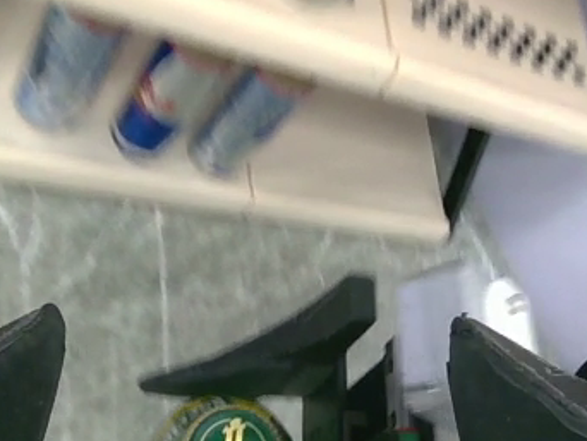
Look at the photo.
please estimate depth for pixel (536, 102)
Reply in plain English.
In this image, the depth of pixel (536, 102) is roughly 0.496 meters.
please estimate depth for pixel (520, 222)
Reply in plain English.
In this image, the depth of pixel (520, 222) is roughly 0.781 meters.
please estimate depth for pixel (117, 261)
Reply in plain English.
In this image, the depth of pixel (117, 261) is roughly 0.523 meters.
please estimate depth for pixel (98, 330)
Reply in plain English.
In this image, the depth of pixel (98, 330) is roughly 0.493 meters.
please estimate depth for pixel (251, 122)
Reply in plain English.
In this image, the depth of pixel (251, 122) is roughly 0.502 meters.
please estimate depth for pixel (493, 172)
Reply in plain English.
In this image, the depth of pixel (493, 172) is roughly 0.795 meters.
